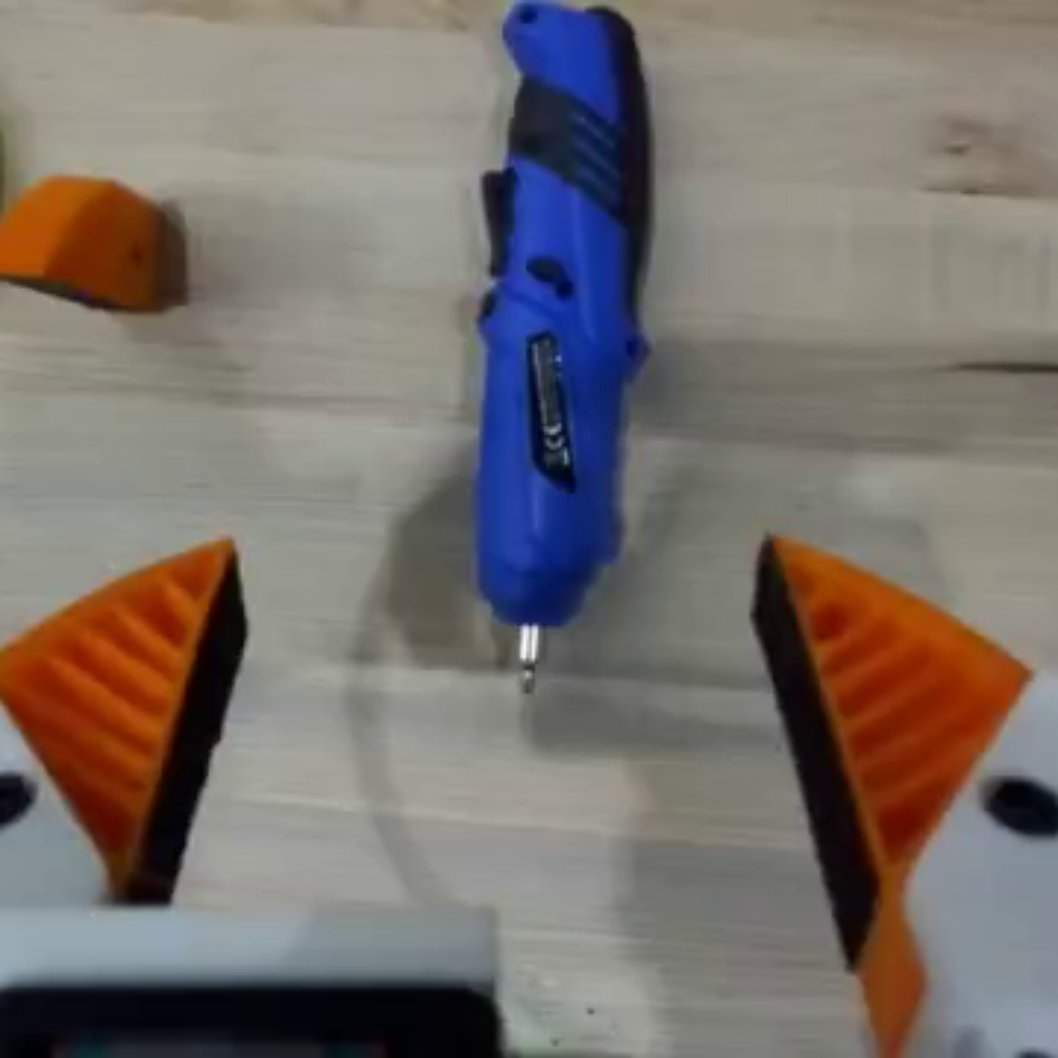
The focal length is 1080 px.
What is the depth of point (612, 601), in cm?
38.6
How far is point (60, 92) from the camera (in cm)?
38.6
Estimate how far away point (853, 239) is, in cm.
37.3
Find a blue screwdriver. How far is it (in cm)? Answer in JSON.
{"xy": [542, 327], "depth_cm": 34.1}
